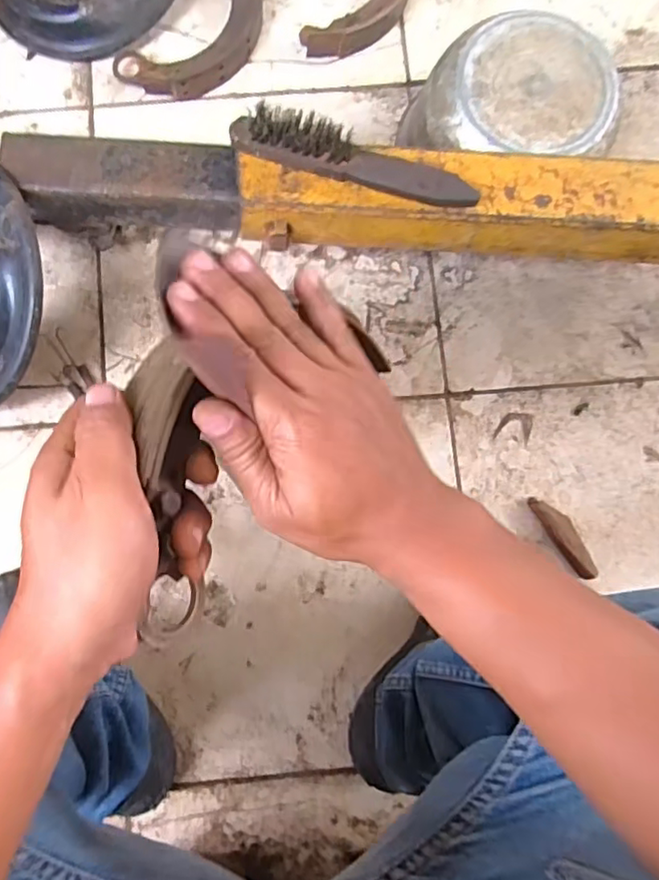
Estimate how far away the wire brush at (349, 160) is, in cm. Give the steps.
Edge pixels: (229, 128), (479, 195)
True span across the line of sight ≈ 23.7 cm
Span in pixels = √((479 − 229)² + (195 − 128)²) = 259 px
Focal length ≈ 600 px
Depth = focal length × true span / span in pixels = 600 × 23.7 / 259 = 54.9 cm
